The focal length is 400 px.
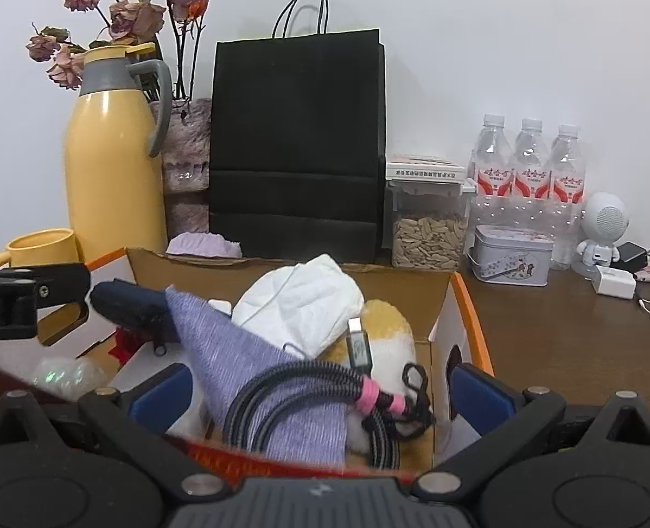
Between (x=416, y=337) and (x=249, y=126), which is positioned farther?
(x=249, y=126)

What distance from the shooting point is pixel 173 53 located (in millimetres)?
581

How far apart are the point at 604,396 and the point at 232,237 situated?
526 mm

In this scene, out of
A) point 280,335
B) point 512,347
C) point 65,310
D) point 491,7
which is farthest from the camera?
point 491,7

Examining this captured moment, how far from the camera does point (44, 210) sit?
83.6 centimetres

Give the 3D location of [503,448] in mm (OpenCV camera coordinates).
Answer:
(33, 34, 64)

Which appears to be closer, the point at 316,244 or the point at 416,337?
the point at 416,337

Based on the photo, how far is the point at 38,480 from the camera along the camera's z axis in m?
0.04

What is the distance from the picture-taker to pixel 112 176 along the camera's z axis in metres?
0.45

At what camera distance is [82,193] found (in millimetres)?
445

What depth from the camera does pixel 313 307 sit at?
268 mm

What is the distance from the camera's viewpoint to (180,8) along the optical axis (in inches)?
17.68

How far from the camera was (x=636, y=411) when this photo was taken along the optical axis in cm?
6.7

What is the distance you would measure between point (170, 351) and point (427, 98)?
1.745 feet

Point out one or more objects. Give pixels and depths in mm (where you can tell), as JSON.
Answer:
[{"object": "coiled cable", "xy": [292, 393]}, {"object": "box", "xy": [465, 309], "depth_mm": 263}]

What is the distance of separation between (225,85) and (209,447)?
0.54 meters

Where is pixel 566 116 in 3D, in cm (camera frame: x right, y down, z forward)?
(38.9, -23.9, 53.8)

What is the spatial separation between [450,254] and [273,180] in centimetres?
26.7
